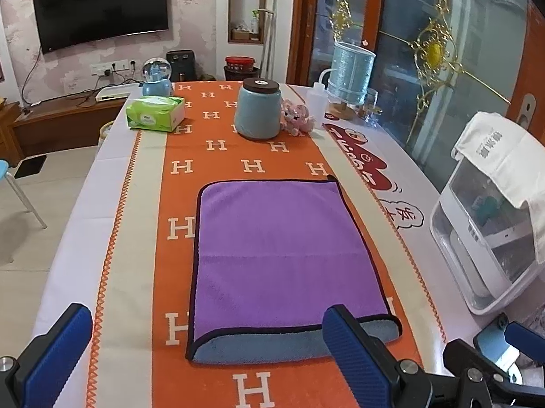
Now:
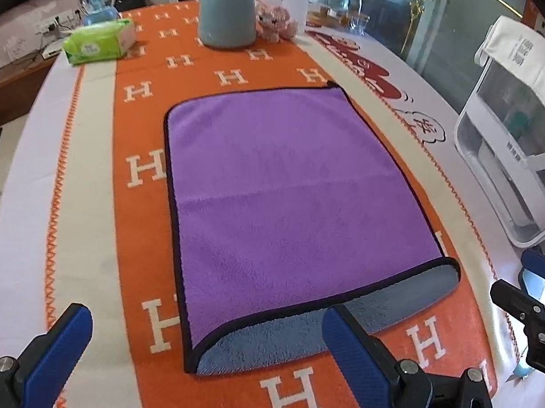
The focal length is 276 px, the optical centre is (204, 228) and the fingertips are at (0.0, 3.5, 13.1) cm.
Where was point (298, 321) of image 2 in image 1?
[263, 338]
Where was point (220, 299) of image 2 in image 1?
[215, 317]
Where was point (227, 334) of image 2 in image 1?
[215, 337]
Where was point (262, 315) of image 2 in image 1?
[241, 330]
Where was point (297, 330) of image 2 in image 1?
[262, 344]
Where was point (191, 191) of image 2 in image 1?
[209, 250]
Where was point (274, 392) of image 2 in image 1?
[241, 384]
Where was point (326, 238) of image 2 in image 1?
[294, 292]
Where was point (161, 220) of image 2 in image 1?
[186, 266]
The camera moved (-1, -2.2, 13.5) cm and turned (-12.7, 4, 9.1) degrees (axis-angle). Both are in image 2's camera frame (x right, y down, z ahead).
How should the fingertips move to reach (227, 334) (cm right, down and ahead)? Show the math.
Match in image 1: (215, 337)
Lens distortion: small
Corrected for the turn = (215, 337) rotated by (12.7, -4, -9.1) degrees = (207, 270)
Shift in y = 270 − 334 = -64 px
Pixels from centre = 270 − 228 = 42 px
Depth = (focal length × move down − pixels from centre × move ahead) / shift = (276 × (-2.2) − 42 × 13.5) / (-64) = (-607.2 − 567) / (-64) = -1174.2 / (-64) = 18.3 cm
Right of the camera ≈ 1.6 cm
Down from the camera ≈ 7.4 cm
From the fingertips = (right, down, depth) − fingertips = (1.6, 7.4, 18.3) − (0.0, 3.5, 13.1) = (1.6, 3.9, 5.2) cm
Between the fingers? no
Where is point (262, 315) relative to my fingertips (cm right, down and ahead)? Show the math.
Match in image 1: (241, 330)
Lens distortion: too large to triangulate
Depth by eye ≈ 19.8 cm
Right of the camera ≈ 4.4 cm
Down from the camera ≈ 6.6 cm
From the fingertips = (right, down, depth) − fingertips = (4.4, 6.6, 19.8) − (0.0, 3.5, 13.1) = (4.4, 3.1, 6.7) cm
Between the fingers? no
